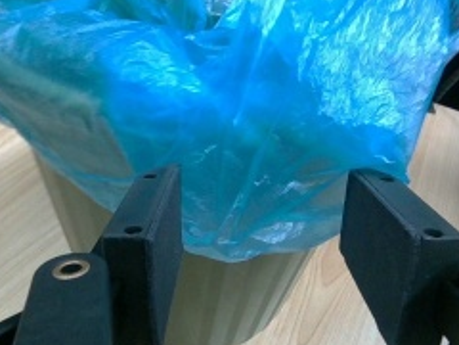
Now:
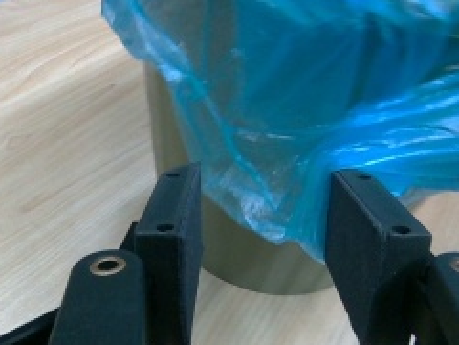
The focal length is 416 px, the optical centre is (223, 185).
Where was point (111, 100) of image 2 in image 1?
[37, 179]
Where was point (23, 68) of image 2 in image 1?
out of view
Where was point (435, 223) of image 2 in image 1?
hidden
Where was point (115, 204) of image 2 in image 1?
hidden
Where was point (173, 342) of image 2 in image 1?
on the gripper
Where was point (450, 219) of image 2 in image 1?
hidden
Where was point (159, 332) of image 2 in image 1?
on the gripper
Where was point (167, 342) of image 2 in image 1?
on the gripper
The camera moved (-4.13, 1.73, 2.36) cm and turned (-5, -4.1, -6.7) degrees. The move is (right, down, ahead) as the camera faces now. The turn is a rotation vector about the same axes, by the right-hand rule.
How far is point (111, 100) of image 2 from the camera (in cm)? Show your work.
Same point in image 1: (37, 179)
Lens distortion: small
Without the rotation = (37, 179) rotated by (5, 4.1, 6.7) degrees = (74, 124)
Disparity in x = 74 - 111 = -37 px
Pixels from centre = 74 - 223 = -149 px
Depth = (focal length · move right - pixels from centre · move ahead) / disparity = (416 · (-4.13) - (-149) · 2.36) / (-37) = (-1718.08 - (-351.64)) / (-37) = -1366.44 / (-37) = 36.9 cm
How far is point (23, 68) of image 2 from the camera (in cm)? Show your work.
Same point in image 1: out of view, so can't triangulate
Depth by eye ≈ 37.6 cm
